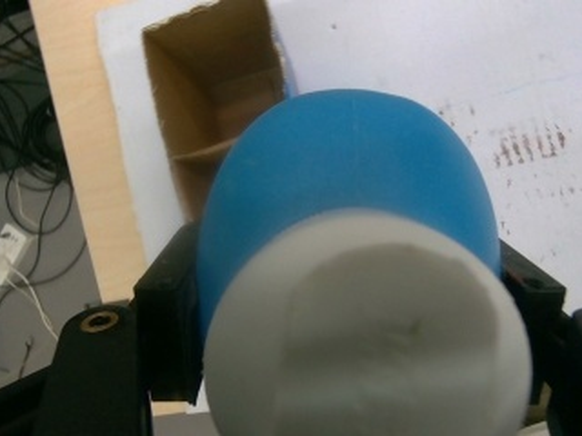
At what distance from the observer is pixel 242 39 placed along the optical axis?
352mm

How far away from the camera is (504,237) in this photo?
16.62 inches

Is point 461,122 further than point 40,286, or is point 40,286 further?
point 40,286

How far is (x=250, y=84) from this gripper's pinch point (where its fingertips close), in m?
0.370

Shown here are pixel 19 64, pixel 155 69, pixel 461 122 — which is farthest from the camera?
pixel 19 64

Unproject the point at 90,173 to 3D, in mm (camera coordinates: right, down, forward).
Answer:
(-259, -57, 508)

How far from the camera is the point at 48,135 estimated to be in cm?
117.7

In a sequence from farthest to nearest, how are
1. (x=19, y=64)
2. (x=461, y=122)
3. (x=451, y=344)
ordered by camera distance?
1. (x=19, y=64)
2. (x=461, y=122)
3. (x=451, y=344)

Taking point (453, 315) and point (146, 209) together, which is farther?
point (146, 209)

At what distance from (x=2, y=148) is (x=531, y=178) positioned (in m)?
1.417

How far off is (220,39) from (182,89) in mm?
57

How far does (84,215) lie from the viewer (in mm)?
515

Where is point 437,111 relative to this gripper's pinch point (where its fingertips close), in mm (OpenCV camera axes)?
(148, -122, 309)

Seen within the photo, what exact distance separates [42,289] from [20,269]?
0.099 metres

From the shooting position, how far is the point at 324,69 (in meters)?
0.436

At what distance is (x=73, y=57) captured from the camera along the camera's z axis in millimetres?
496

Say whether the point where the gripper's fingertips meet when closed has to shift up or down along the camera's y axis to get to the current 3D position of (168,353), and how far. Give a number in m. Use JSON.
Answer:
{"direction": "down", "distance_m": 0.018}

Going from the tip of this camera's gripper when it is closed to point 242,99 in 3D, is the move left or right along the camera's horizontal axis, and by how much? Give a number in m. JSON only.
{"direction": "left", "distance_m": 0.064}

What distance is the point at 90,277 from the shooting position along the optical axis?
1259 mm

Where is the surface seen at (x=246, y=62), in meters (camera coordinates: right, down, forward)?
(-0.046, -0.161, 0.410)

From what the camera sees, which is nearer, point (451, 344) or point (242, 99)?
point (451, 344)

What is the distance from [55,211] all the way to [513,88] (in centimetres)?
129.4

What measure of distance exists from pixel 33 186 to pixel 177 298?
142.6 cm

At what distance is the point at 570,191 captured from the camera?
0.411m

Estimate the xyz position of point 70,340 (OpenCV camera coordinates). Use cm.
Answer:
(-3.6, 2.0, 6.4)

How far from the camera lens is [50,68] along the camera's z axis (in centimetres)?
50.4

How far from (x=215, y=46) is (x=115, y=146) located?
222 mm
